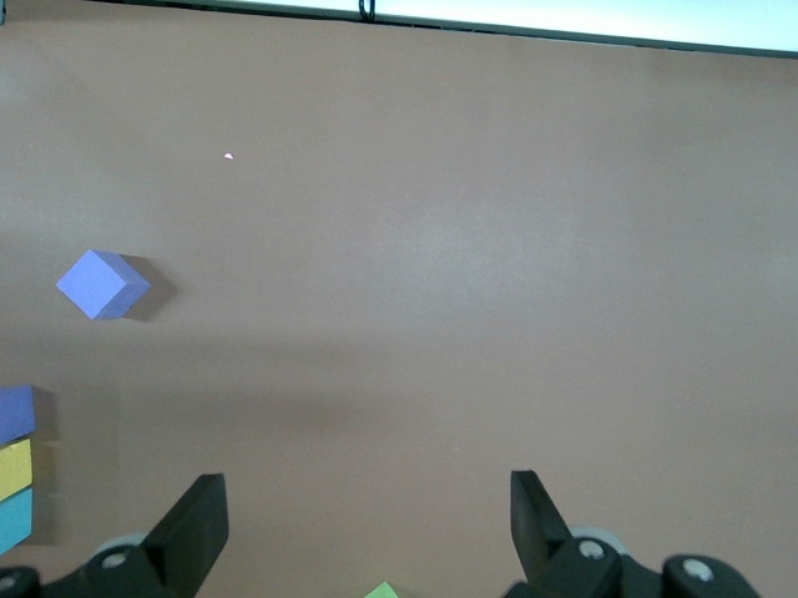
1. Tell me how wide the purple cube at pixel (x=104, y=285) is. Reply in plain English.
The purple cube at pixel (x=104, y=285) is roughly 8.2 cm across.
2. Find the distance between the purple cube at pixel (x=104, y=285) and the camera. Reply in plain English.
In this image, the depth of the purple cube at pixel (x=104, y=285) is roughly 55.7 cm.
